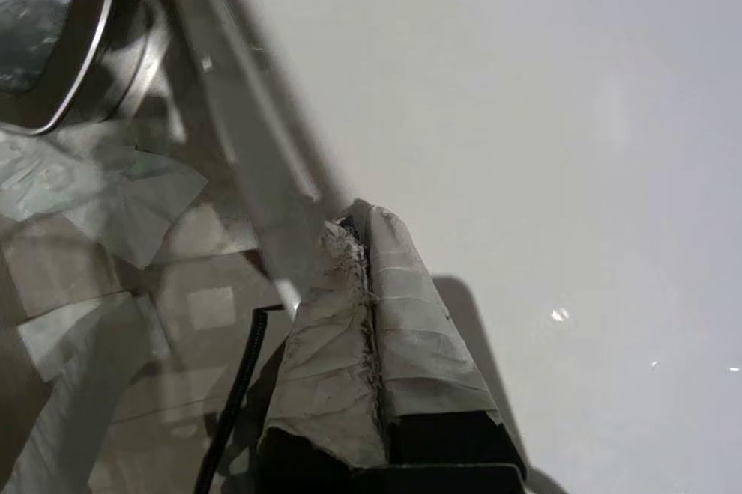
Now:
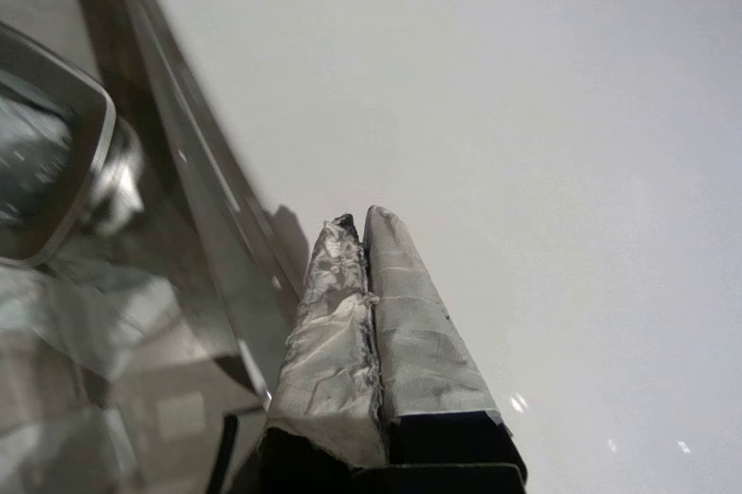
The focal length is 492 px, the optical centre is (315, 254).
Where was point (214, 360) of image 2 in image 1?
[243, 254]
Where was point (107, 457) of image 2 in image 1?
[141, 341]
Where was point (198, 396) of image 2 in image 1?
[228, 288]
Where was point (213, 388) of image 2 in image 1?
[242, 281]
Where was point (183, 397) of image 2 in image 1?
[213, 289]
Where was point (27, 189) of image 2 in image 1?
[33, 51]
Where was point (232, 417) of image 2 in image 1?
[262, 312]
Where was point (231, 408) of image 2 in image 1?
[260, 305]
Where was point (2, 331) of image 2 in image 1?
[34, 213]
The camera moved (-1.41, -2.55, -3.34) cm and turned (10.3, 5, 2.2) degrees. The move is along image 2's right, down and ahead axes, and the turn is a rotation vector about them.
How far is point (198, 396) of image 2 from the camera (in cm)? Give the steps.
In image 1: (228, 288)
Lens distortion: small
With the camera's turn undone = (228, 288) rotated by (-10.3, -5, -2.2) degrees = (183, 385)
Parallax in x = 183 - 198 = -15 px
Pixels from centre = 183 - 315 = -132 px
Depth = (focal length × move right - pixels from centre × move ahead) / parallax = (492 × (-1.41) - (-132) × (-3.34)) / (-15) = (-693.72 - 440.88) / (-15) = -1134.6 / (-15) = 75.6 cm
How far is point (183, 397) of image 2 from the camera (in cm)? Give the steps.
In image 1: (213, 289)
Lens distortion: small
With the camera's turn undone = (213, 289) rotated by (-10.3, -5, -2.2) degrees = (167, 387)
Parallax in x = 167 - 183 = -16 px
Pixels from centre = 167 - 315 = -148 px
Depth = (focal length × move right - pixels from centre × move ahead) / parallax = (492 × (-1.41) - (-148) × (-3.34)) / (-16) = (-693.72 - 494.32) / (-16) = -1188.04 / (-16) = 74.3 cm
